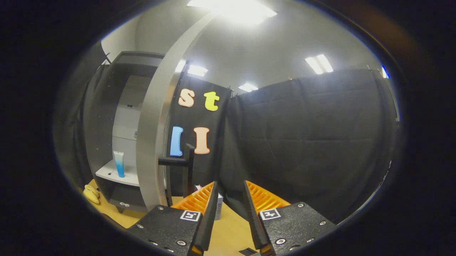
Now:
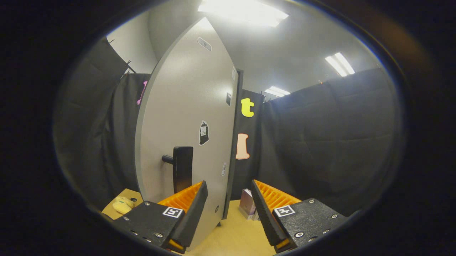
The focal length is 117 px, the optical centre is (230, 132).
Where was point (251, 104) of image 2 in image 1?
[216, 98]
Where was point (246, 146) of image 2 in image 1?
[206, 141]
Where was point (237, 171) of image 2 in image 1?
[197, 167]
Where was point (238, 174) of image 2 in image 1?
[199, 170]
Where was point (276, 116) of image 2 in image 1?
[241, 111]
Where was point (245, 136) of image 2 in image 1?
[206, 129]
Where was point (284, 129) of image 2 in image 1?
[247, 125]
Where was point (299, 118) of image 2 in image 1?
[263, 114]
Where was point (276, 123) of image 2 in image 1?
[240, 119]
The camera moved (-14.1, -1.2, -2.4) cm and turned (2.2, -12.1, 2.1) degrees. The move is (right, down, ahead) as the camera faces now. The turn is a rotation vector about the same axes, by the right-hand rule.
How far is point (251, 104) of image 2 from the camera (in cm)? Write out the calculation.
Match in image 1: (216, 98)
Lens distortion: too large to triangulate
Depth ≈ 129.1 cm
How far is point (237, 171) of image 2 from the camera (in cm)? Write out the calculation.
Match in image 1: (197, 167)
Lens distortion: too large to triangulate
Depth ≈ 111.8 cm
